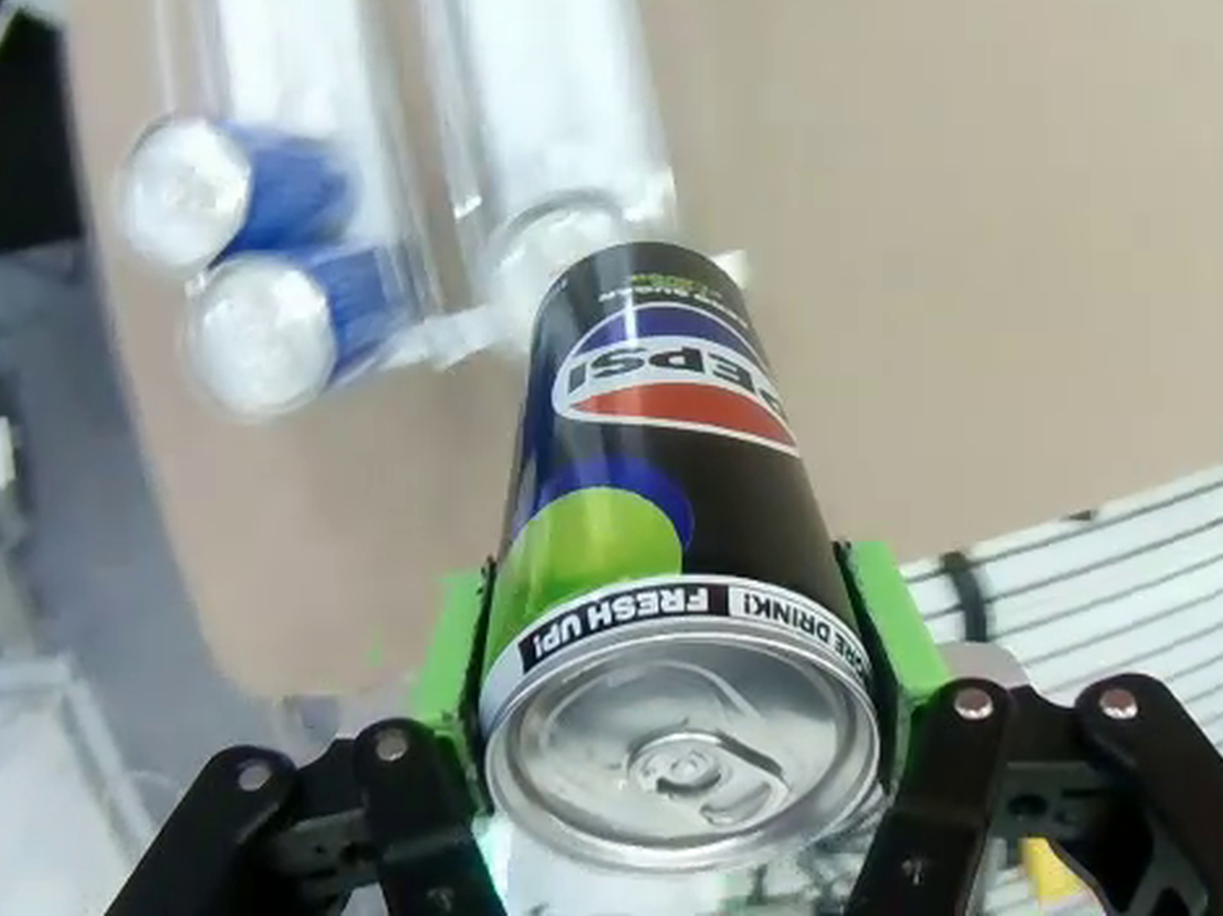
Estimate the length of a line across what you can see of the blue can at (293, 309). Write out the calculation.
Actual span: about 5.0 cm
Edge pixels: (287, 249), (304, 402)
Apparent span = sqrt((304 - 287)^2 + (402 - 249)^2) = 154 px
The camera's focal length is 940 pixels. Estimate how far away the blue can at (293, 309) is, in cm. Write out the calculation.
Depth = focal length * actual span / apparent span = 940 * 5.0 / 154 = 30.5 cm
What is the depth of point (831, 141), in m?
0.423
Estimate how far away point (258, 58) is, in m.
0.402
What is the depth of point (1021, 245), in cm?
43.3
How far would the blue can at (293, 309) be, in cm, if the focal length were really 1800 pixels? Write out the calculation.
Depth = focal length * actual span / apparent span = 1800 * 5.0 / 154 = 58.4 cm
